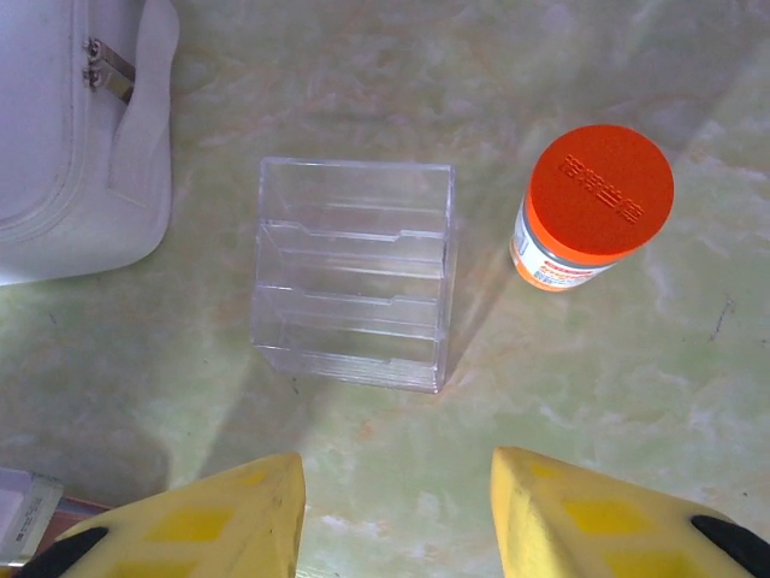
distance, fingertips to the orange-capped bottle seen at [597, 205] = 130 millimetres
